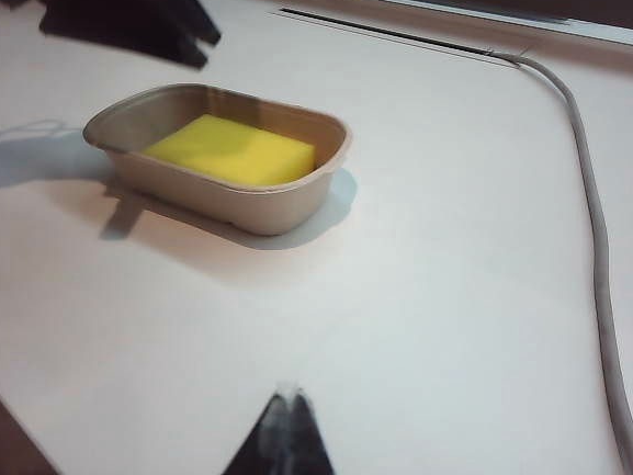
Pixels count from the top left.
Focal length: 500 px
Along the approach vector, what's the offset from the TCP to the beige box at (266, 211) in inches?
7.7 in

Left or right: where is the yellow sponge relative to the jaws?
left

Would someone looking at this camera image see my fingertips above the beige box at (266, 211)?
no

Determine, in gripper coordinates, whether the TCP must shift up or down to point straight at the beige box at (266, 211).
down

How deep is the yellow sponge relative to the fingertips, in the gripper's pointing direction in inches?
10.5 in

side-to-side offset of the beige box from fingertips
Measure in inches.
1.4 in to the left

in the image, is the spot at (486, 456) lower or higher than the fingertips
lower

